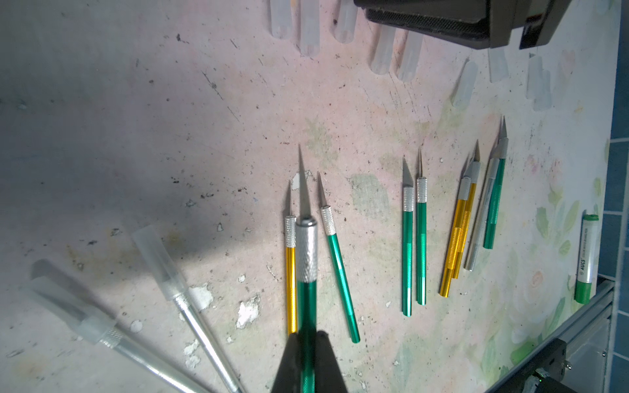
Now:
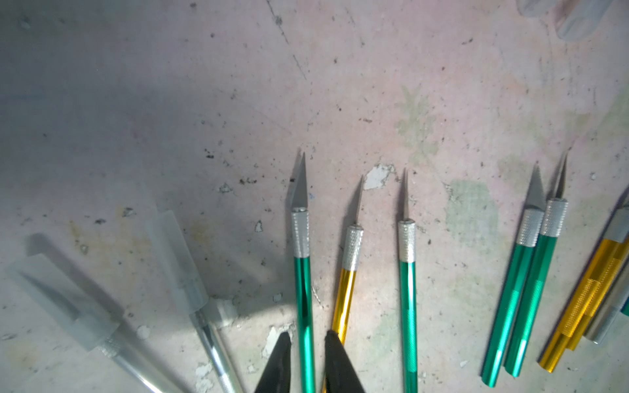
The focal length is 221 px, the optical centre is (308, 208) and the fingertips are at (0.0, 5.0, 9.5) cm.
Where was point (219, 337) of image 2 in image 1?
[201, 318]
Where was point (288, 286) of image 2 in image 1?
[248, 268]
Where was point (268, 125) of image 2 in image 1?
[217, 155]
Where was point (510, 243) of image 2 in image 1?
[399, 211]
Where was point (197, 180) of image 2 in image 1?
[168, 200]
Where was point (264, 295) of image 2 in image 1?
[231, 279]
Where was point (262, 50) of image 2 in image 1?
[205, 106]
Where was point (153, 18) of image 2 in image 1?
[123, 92]
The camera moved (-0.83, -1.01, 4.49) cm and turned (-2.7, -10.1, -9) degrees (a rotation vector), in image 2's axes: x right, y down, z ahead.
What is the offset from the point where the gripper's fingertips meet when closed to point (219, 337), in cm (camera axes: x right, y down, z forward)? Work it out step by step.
Same point in image 1: (201, 318)
Lens distortion: small
Corrected for the turn = (201, 318) rotated by (2.7, 10.1, 9) degrees = (234, 285)
Disparity in y = 285 - 337 = -52 px
Pixels from centre = 285 - 208 = 77 px
Depth = (focal length * move down - pixels from centre * move ahead) / disparity = (221 * (-1.01) - 77 * 4.49) / (-52) = (-223.21 - 345.73) / (-52) = -568.94 / (-52) = 10.9 cm
Right of the camera: about -4.3 cm
Down from the camera: about 5.9 cm
Offset = (right, down, depth) - fingertips = (-4.3, 5.9, 10.9) - (0.0, 5.0, 9.5) = (-4.3, 0.9, 1.4) cm
Between the fingers? maybe
